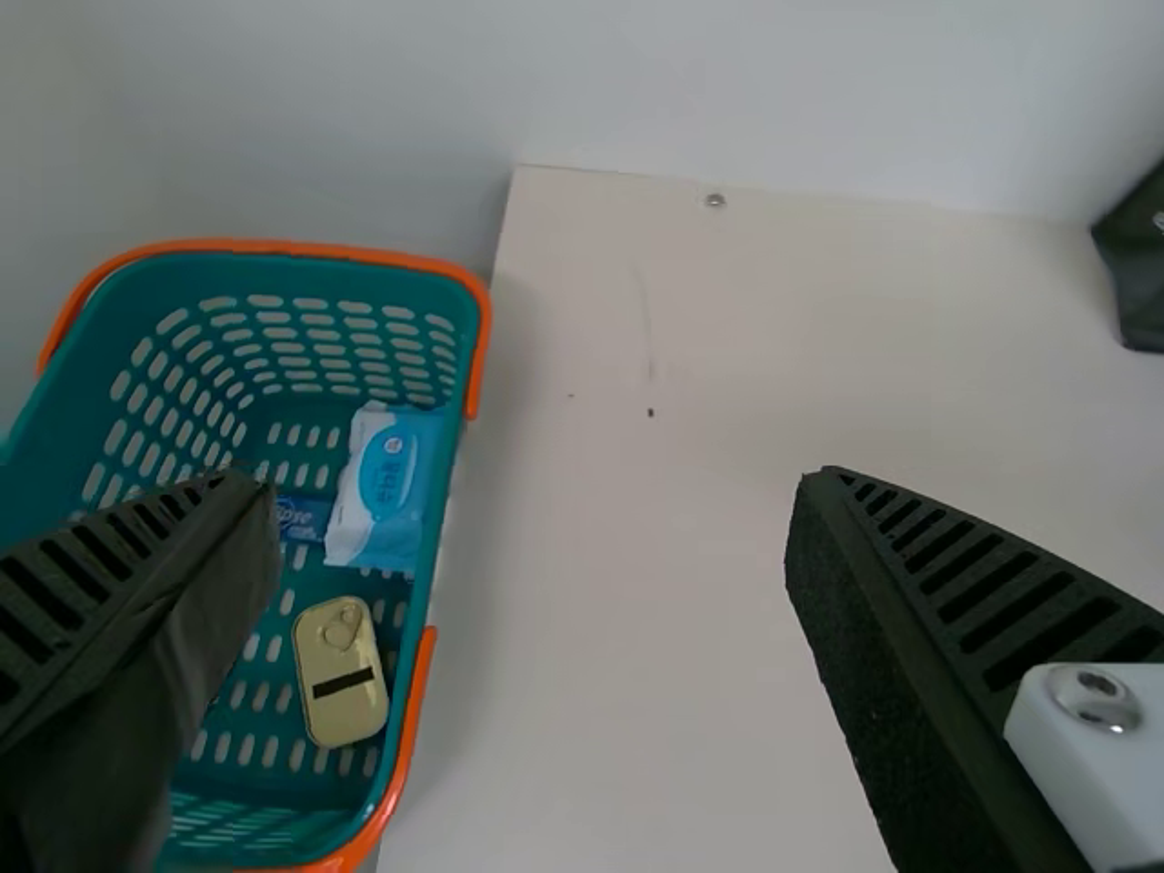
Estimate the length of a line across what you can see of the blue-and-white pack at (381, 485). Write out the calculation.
True size ≈ 12.6 cm
Edges: (368, 565), (395, 411)
Size in pixels = √((395 − 368)² + (565 − 411)²) = 156 px
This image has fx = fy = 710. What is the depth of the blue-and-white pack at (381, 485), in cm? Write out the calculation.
Distance = focal length × true size / size in pixels = 710 × 12.6 / 156 = 57.3 cm
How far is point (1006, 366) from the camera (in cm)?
51.9
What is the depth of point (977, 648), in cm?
7.7
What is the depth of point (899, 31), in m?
0.466
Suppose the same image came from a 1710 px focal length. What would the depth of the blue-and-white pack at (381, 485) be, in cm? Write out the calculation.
Distance = focal length × true size / size in pixels = 1710 × 12.6 / 156 = 138.1 cm
